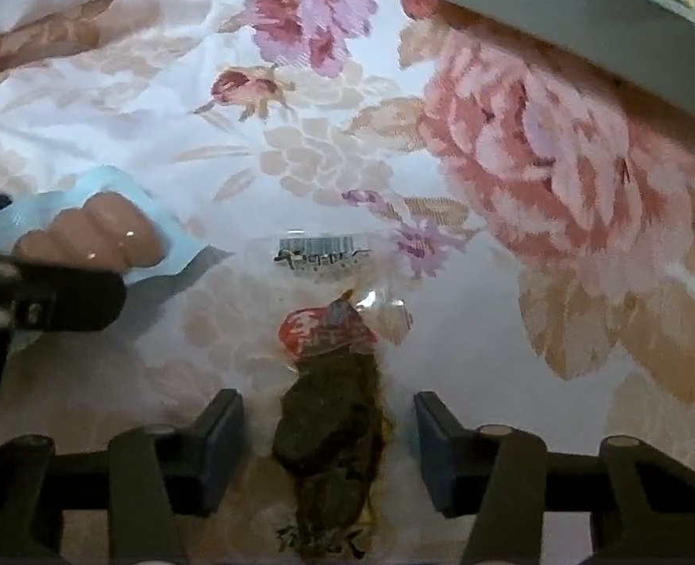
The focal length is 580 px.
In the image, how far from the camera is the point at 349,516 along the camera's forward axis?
119mm

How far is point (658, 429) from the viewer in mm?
164

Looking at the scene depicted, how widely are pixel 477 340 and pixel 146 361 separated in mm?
102

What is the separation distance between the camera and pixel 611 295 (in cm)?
20.4

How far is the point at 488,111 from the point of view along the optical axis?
25.9 centimetres

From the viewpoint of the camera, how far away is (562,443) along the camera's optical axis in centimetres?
16.0

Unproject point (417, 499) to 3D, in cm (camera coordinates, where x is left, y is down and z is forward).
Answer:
(-1.7, 5.2, 13.2)

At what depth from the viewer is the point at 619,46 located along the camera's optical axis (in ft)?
0.632

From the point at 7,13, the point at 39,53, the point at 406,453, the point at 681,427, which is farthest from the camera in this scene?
the point at 39,53

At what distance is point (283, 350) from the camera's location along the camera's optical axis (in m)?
0.173

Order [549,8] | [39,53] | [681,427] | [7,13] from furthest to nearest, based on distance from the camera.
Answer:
[39,53]
[7,13]
[549,8]
[681,427]

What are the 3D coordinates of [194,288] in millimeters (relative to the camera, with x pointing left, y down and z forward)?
(49, 2, 182)

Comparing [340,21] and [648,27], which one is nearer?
[648,27]

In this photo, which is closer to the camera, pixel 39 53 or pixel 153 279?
pixel 153 279

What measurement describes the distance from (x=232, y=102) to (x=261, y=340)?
140 millimetres

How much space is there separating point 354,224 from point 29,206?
118mm

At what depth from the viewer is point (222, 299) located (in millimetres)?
182

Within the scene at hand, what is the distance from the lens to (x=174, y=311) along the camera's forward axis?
0.574 feet

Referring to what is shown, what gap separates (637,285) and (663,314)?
1.6 cm

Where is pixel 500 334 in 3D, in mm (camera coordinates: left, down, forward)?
(-50, 17, 186)

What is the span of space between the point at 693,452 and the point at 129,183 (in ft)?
0.700

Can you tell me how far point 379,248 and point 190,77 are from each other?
15.1 cm
